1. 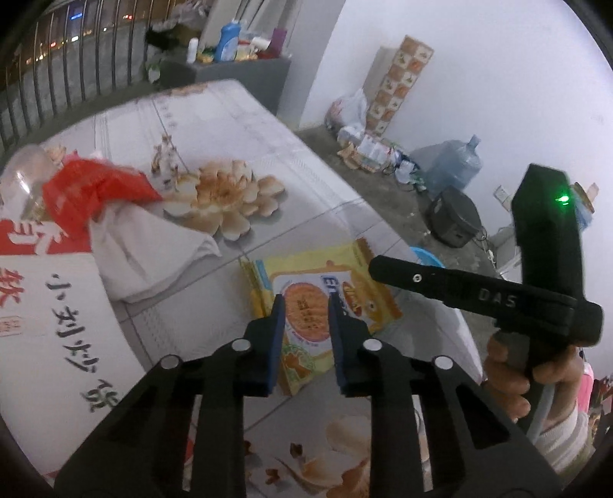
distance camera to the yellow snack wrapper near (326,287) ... 17.2 cm
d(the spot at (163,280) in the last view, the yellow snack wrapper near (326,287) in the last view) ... 11.7 cm
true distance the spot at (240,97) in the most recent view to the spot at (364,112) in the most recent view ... 126.5 cm
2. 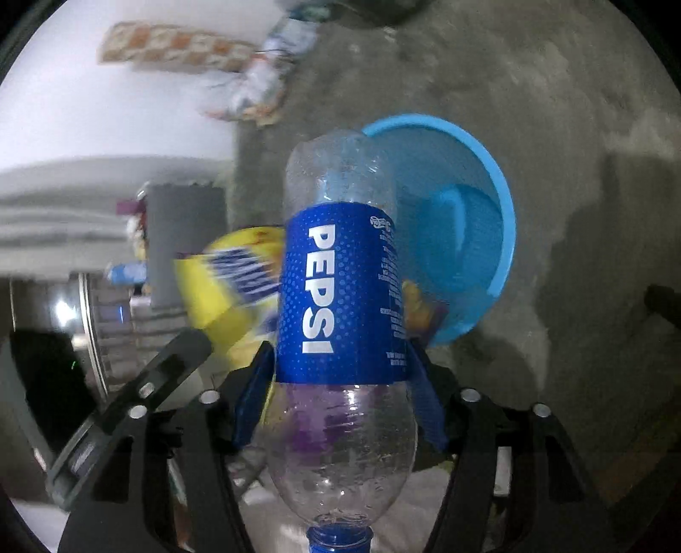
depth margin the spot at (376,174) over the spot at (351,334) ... 3.0 cm
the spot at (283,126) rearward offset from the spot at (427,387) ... 66.9 cm
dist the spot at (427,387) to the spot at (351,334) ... 3.4 cm
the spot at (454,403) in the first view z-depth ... 4.5 cm
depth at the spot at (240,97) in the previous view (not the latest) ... 31.5 cm
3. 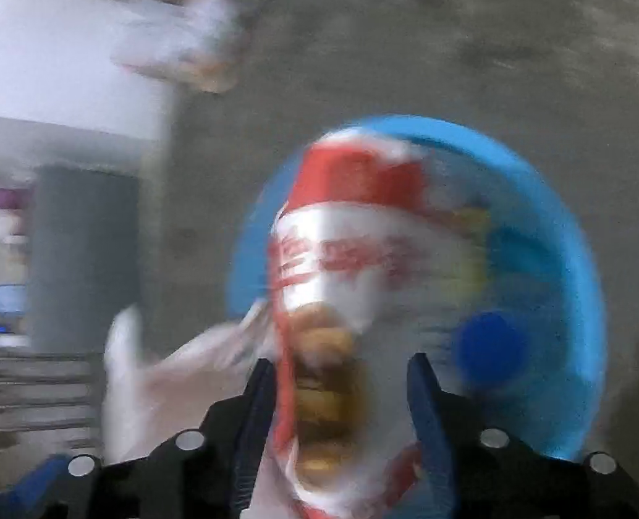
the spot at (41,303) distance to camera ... 85.3 cm
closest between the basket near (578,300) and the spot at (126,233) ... the basket near (578,300)
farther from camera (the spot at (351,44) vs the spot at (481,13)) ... the spot at (351,44)
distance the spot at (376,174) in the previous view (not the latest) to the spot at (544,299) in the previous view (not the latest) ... 34.9 cm
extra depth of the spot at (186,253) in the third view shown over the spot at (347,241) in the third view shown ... 75.0 cm
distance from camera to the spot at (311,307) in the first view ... 16.0 cm
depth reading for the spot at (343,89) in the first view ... 124.5 cm
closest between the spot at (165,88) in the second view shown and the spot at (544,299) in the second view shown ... the spot at (544,299) in the second view shown
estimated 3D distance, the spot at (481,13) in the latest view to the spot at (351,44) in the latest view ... 21.7 cm
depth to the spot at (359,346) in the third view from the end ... 7.9 cm
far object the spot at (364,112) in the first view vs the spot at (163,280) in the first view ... the spot at (364,112) in the first view
